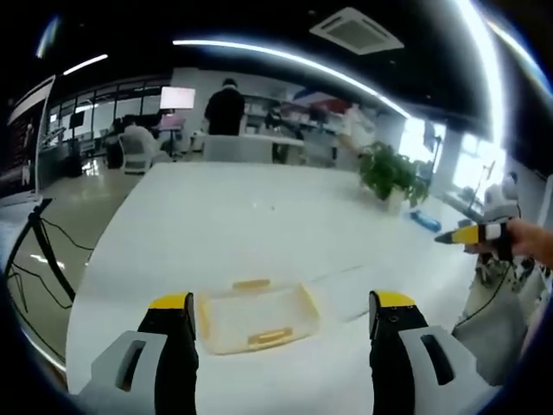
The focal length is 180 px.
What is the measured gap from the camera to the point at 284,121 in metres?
4.57

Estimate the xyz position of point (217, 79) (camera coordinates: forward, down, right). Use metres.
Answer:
(3.366, -3.058, -1.526)

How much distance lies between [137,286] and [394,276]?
0.55m

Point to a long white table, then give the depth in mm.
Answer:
(225, 225), 460 mm

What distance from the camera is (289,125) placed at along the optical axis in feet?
15.32

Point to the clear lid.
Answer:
(346, 277)

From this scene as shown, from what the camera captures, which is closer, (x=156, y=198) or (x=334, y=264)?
(x=334, y=264)

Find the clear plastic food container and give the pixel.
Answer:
(255,316)

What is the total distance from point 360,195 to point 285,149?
10.566ft

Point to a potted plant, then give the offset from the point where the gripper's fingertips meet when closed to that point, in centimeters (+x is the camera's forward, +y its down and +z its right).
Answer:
[390,176], offset (55.6, -18.5, 47.1)

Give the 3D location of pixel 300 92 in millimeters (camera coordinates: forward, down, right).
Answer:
(4317, -3197, 512)

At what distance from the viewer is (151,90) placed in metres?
2.90

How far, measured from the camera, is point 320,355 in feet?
0.64

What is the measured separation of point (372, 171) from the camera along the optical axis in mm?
765

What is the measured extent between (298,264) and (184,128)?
4.25 metres

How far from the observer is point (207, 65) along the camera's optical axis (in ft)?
10.09

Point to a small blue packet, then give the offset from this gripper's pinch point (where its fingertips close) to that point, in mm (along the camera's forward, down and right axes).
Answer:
[423, 219], offset (562, 2, 685)

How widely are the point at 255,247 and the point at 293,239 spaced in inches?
4.11

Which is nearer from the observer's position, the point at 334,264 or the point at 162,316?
the point at 162,316

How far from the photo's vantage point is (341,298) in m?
0.30

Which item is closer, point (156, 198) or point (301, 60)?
point (156, 198)

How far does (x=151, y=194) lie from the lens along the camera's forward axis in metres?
0.55
